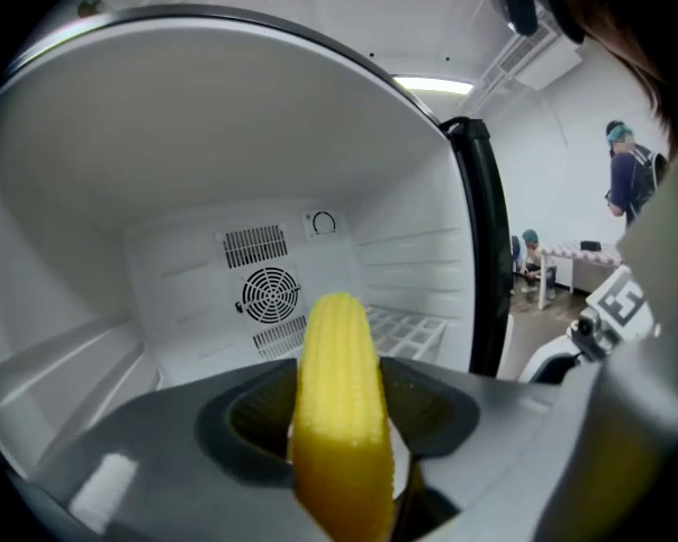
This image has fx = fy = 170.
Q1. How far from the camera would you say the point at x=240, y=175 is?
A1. Depth: 14.6 centimetres.

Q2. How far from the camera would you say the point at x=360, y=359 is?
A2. Depth: 8.8 centimetres.

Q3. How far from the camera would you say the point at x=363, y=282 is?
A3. Depth: 33.8 centimetres.

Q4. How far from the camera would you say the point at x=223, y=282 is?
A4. Depth: 20.2 centimetres.

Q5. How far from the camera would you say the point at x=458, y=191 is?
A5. Depth: 17.1 centimetres.

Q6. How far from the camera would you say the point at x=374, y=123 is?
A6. Depth: 11.8 centimetres.

